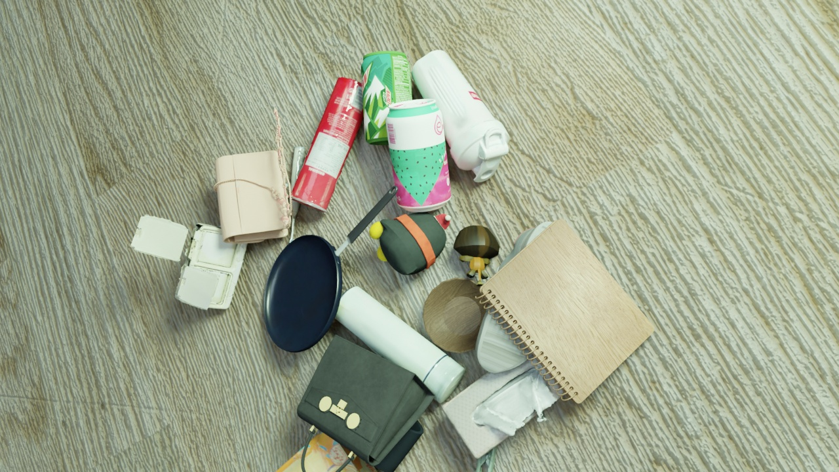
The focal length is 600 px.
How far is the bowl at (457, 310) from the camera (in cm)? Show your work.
Edge pixels: (456, 278), (456, 353)
Actual size across the view ≈ 11.8 cm
Size in the image = 353 - 278 = 75 px
Distance = focal length × actual size / size in the image = 600 × 11.8 / 75 = 94.4 cm
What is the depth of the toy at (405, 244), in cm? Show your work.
Edge pixels: (371, 236), (446, 236)
Actual size across the view ≈ 12.1 cm
Size in the image = 446 - 371 = 75 px
Distance = focal length × actual size / size in the image = 600 × 12.1 / 75 = 96.8 cm
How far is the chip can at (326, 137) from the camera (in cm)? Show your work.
Edge pixels: (356, 80), (306, 205)
Actual size across the view ≈ 23.5 cm
Size in the image = √((356 - 306)² + (205 - 80)²) = 135 px
Distance = focal length × actual size / size in the image = 600 × 23.5 / 135 = 104.4 cm
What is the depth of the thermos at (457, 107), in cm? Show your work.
Edge pixels: (415, 62), (497, 168)
Actual size across the view ≈ 21.8 cm
Size in the image = √((497 - 415)² + (168 - 62)²) = 134 px
Distance = focal length × actual size / size in the image = 600 × 21.8 / 134 = 97.6 cm
